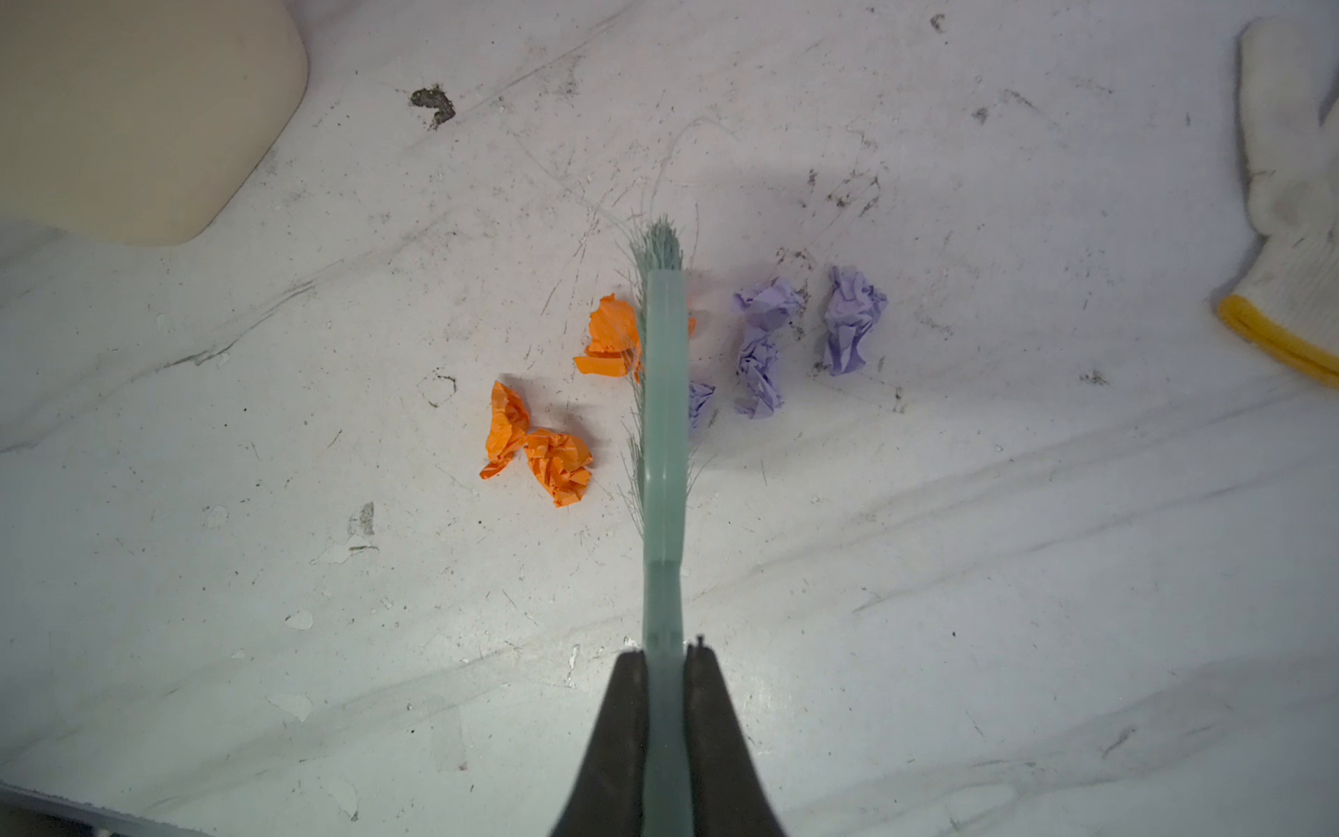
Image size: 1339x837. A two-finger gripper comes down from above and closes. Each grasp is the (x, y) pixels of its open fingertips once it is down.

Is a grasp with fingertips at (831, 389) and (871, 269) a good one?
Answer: Yes

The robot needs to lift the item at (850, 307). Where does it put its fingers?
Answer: [[836, 409], [861, 240]]

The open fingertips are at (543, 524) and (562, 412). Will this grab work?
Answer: Yes

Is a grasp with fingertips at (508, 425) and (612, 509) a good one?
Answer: No

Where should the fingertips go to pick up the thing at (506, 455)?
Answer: [[474, 454], [612, 462]]

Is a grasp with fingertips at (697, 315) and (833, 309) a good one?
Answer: Yes

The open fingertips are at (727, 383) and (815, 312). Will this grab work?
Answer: Yes

